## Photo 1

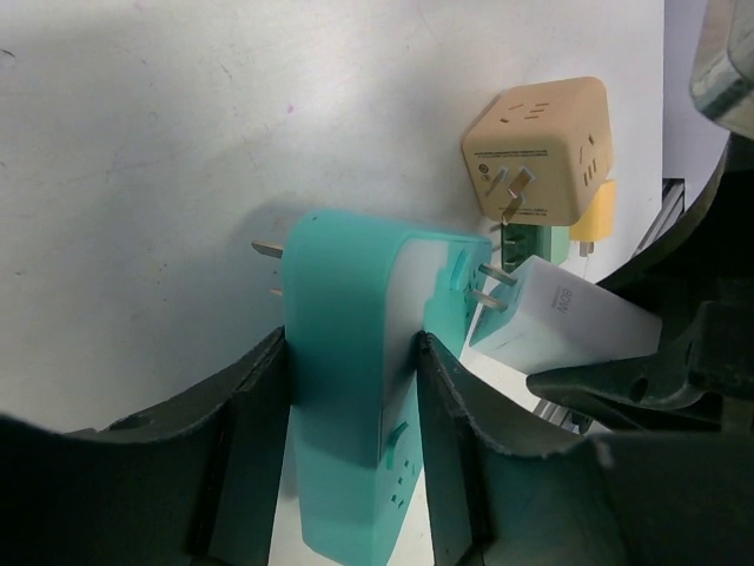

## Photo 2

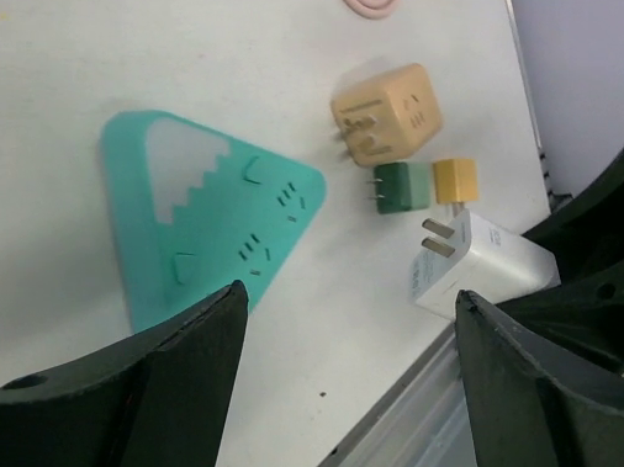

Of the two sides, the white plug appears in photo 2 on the right.
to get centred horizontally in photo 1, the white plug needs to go left.
